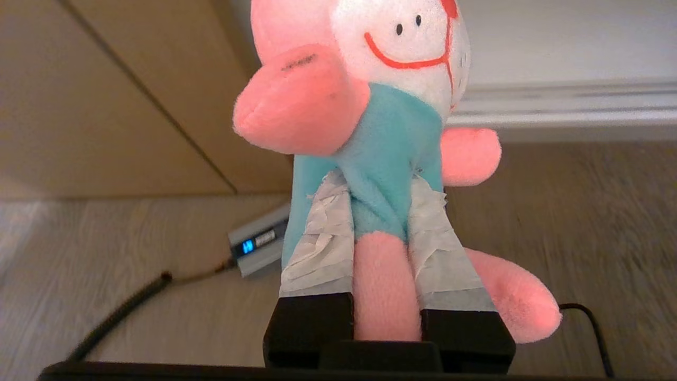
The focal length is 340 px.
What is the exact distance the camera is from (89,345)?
0.71 m

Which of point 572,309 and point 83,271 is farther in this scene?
point 83,271

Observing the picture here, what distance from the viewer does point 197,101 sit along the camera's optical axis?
1.723ft

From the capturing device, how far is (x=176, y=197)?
84.9 cm

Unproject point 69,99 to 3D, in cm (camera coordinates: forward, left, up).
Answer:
(52.8, 40.9, 14.2)

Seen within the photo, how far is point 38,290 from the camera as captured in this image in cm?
79.7

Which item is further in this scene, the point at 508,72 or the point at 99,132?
the point at 508,72

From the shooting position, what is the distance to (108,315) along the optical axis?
751mm

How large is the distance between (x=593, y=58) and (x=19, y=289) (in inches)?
56.42

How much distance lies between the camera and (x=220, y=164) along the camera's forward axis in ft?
2.28

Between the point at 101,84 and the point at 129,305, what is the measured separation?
47.2 centimetres

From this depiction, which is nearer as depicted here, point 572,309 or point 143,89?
point 143,89

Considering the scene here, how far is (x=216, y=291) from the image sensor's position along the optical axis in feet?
2.43

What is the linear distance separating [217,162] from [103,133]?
194 mm

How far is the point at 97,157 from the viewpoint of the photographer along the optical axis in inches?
26.59

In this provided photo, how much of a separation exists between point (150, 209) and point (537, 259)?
88.5 cm

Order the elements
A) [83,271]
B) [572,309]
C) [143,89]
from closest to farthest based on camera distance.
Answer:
[143,89] < [572,309] < [83,271]

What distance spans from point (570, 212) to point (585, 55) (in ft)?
1.23

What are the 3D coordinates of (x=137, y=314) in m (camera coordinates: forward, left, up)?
(0.742, 0.431, -0.263)

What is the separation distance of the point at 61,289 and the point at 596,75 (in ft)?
4.29

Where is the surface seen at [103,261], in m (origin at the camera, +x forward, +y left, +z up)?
(0.806, 0.547, -0.162)

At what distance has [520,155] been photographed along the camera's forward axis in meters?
0.80

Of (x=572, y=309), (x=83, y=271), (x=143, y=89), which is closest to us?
(x=143, y=89)
